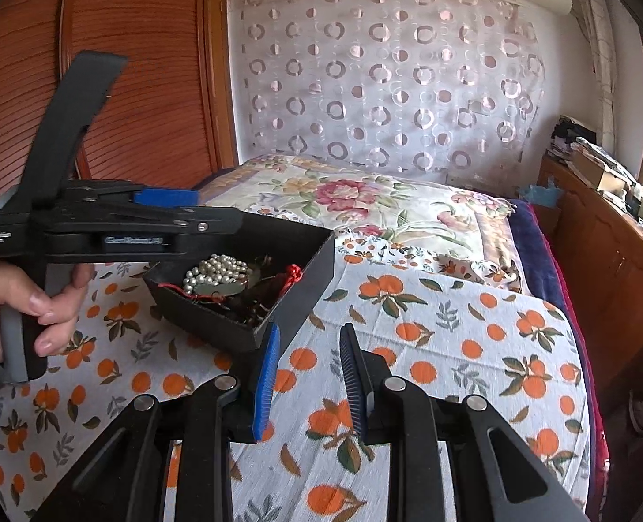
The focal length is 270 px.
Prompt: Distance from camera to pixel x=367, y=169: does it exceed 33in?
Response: yes

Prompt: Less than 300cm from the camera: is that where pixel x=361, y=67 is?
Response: yes

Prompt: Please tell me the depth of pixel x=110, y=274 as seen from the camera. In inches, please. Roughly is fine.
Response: 11in

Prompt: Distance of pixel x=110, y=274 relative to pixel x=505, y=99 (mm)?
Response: 2171mm

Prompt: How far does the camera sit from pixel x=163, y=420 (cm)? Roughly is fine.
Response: 6cm

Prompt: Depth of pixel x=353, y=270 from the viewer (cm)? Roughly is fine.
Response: 29cm

